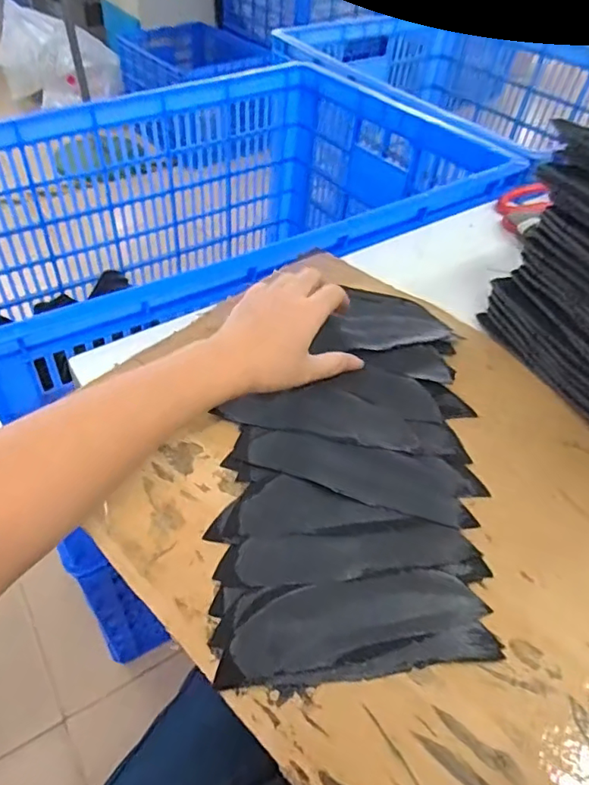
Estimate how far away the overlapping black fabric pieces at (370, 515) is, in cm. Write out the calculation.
Opposite edges: (353, 288), (353, 680)
Actual span ≈ 27.6 cm
Span in the image = 680 − 288 = 392 px
Focal length ≈ 540 px
Distance from the camera = focal length × actual span ÷ span in the image = 540 × 27.6 ÷ 392 = 38.0 cm
